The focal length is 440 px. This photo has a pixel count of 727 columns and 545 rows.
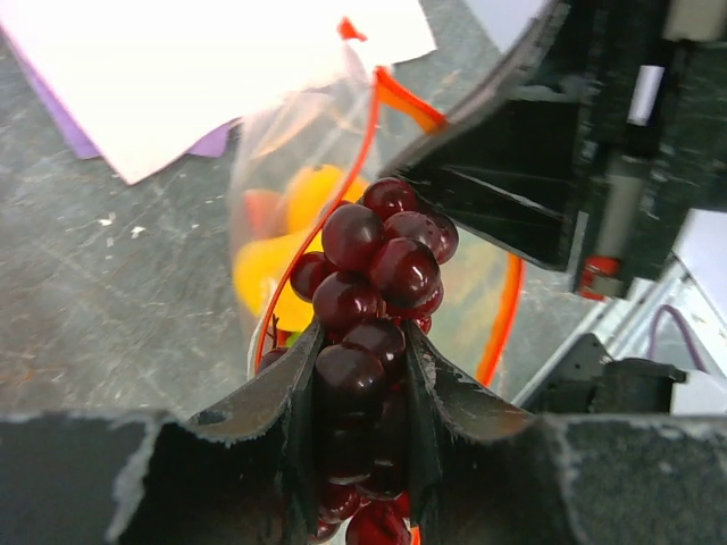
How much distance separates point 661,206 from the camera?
100 mm

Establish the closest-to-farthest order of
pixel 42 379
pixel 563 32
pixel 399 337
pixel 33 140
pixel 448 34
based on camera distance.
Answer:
1. pixel 563 32
2. pixel 399 337
3. pixel 42 379
4. pixel 33 140
5. pixel 448 34

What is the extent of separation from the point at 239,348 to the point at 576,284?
0.310 metres

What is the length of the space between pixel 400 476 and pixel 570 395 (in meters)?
0.392

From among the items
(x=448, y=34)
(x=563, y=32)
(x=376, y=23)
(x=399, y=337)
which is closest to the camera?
(x=563, y=32)

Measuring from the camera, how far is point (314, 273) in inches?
5.67

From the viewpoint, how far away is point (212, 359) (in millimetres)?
373

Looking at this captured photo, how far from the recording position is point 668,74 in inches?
3.44

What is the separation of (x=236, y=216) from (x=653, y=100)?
1.192ft

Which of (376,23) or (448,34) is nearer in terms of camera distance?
(376,23)

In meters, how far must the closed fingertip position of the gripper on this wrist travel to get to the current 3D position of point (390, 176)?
0.062

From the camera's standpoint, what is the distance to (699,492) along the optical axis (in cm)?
3.0

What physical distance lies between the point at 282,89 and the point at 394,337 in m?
0.389

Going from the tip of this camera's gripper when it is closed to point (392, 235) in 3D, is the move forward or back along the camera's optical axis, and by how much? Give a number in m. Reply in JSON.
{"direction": "back", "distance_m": 0.020}

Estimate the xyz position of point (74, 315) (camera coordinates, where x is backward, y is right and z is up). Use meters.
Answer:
(-0.343, -0.231, -0.034)

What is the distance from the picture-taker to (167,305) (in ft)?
1.210

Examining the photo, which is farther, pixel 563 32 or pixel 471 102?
pixel 471 102

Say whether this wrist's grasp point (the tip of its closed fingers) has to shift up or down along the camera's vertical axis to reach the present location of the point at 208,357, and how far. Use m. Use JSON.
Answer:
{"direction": "down", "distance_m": 0.053}

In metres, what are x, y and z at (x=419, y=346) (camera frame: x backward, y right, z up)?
(-0.115, 0.013, -0.020)

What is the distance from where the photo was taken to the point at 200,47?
1.366 ft

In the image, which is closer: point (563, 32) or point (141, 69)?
point (563, 32)

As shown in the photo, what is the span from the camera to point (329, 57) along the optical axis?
0.469 metres

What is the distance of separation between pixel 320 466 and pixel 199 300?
304mm

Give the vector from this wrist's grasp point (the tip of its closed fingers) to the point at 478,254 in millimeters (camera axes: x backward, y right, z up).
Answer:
(-346, 123, 38)

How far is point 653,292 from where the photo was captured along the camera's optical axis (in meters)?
0.589

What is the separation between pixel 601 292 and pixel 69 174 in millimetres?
403

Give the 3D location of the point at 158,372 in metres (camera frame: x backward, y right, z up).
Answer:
(-0.356, -0.171, -0.082)
